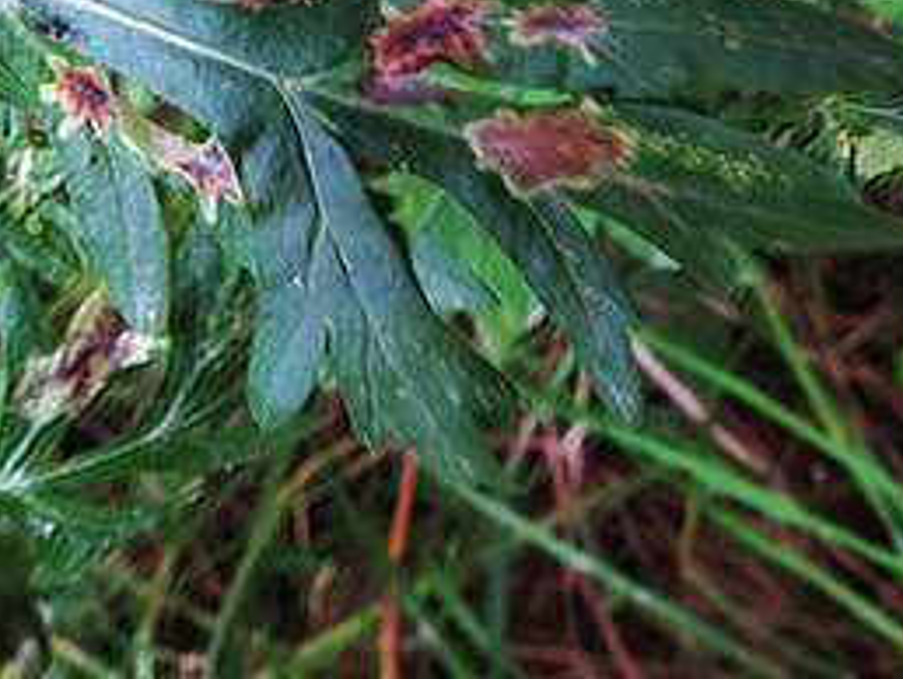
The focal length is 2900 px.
Prompt: What would you say the width of the purple discolored leaf patch near (547,148) is? [inches] Number only.
Response: 0.3

Prompt: length the purple discolored leaf patch near (547,148) please
[inches] Number only.
Response: 0.5

Prompt: how long is the reddish brown leaf blotch near (432,33)
[inches] Number only.
Response: 0.4

Prompt: Distance of the purple discolored leaf patch near (547,148) from the lens? [inches] Number only.
Response: 10.1

